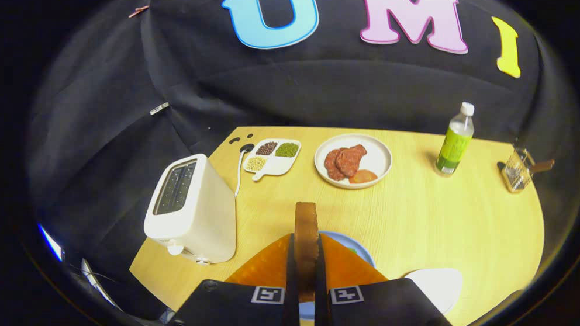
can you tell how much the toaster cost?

No, the photo doesn't show what the toaster cost.

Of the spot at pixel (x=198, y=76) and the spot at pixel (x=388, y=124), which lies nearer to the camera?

spot at pixel (x=388, y=124)

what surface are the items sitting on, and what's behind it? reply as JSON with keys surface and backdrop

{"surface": "light wood table", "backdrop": "black fabric with colorful letters"}

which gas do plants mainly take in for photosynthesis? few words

Carbon dioxide

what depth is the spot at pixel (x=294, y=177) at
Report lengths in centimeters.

50

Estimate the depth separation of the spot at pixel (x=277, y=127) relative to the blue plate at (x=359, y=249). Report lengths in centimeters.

44

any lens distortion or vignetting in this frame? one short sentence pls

Yes, it has a wide fisheye look with dark, curved corners.

